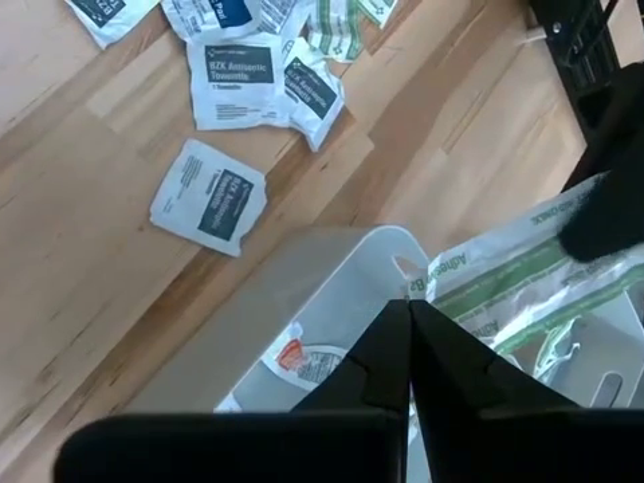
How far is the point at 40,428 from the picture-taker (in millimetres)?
223

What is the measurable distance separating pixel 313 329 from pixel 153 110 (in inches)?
6.32

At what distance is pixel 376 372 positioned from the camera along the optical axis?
0.068m

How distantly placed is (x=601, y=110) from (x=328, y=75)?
0.159 metres

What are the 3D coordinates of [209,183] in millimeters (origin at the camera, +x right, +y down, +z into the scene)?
(-60, -32, 246)

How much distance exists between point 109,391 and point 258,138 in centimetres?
15.7

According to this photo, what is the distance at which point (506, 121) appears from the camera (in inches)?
14.73

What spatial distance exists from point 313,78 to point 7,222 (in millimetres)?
173

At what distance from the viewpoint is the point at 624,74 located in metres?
0.165

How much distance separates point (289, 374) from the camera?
28.2 cm

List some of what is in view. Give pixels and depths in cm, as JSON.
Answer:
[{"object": "narrow green-white strip packet", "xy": [540, 274], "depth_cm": 11.4}]

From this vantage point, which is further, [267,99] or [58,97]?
[267,99]

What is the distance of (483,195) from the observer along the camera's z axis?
37.1 centimetres

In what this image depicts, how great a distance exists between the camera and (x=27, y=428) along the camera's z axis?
0.220 meters

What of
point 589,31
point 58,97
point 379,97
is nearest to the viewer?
point 58,97

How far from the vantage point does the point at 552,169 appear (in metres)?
0.422

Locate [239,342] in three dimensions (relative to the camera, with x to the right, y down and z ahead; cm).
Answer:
(-3.8, 4.7, 20.7)

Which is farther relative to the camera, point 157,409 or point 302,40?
point 302,40
